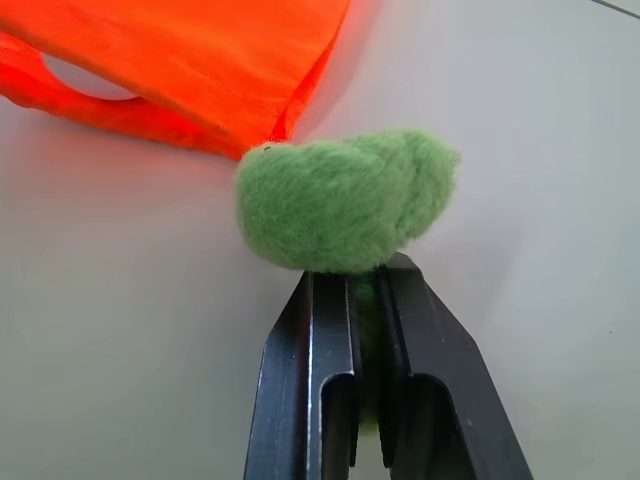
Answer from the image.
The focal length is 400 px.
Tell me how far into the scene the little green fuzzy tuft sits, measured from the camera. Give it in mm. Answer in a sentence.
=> The estimated depth of the little green fuzzy tuft from the camera is 67 millimeters.
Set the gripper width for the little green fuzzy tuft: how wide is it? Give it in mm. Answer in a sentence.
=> Measured across, the little green fuzzy tuft comes to 24 millimeters.
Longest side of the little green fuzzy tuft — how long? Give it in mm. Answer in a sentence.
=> The real-world length of the little green fuzzy tuft comes to approximately 42 millimeters.
